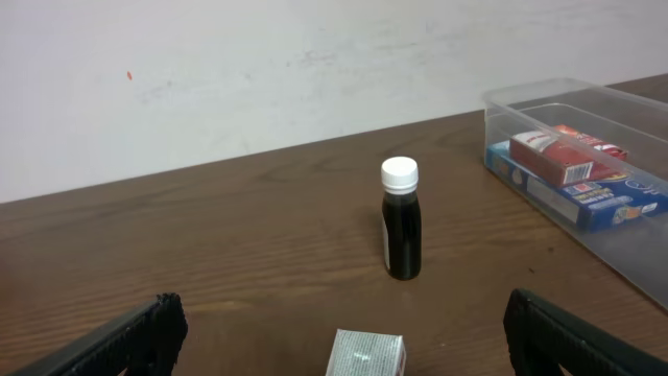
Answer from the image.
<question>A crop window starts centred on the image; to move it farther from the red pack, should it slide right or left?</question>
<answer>left</answer>
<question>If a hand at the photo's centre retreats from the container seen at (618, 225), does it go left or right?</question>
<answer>left</answer>
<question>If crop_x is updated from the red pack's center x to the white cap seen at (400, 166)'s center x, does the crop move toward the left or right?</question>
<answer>left</answer>
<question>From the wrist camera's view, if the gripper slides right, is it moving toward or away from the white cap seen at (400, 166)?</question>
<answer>toward</answer>
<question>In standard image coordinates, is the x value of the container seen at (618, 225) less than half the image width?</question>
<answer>no</answer>
